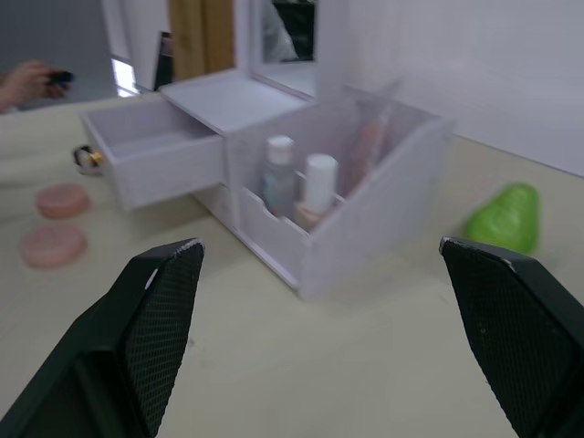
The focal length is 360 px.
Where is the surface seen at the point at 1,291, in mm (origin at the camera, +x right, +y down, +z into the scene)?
(-255, 66, 309)

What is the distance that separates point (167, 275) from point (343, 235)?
250 millimetres

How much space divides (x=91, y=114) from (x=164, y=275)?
0.378 metres

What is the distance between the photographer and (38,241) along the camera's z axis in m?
0.357

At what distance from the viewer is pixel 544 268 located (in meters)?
0.073

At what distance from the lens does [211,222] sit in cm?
41.0

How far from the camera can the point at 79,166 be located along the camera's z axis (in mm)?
475

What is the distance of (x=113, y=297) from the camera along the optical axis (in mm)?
64

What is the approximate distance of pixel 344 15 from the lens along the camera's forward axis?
0.342 meters

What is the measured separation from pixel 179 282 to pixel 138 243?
12.71 inches

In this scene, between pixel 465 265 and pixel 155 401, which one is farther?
pixel 465 265

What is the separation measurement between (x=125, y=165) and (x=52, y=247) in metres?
0.138

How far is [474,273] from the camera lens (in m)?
0.086

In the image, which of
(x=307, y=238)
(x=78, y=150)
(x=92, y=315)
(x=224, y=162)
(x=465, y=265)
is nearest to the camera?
(x=92, y=315)

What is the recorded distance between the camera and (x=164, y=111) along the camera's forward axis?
420mm

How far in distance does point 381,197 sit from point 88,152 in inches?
15.54

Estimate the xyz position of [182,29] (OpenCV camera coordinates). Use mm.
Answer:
(-227, -377, 721)

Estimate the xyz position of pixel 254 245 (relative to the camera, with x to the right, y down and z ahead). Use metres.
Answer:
(-0.040, 0.029, 0.362)

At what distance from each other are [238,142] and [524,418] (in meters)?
0.302

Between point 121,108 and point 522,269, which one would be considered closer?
point 522,269

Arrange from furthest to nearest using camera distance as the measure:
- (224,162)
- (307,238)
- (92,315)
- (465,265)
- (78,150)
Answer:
(78,150) > (224,162) > (307,238) > (465,265) > (92,315)

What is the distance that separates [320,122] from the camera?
38.6 centimetres

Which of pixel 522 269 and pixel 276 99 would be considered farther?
pixel 276 99
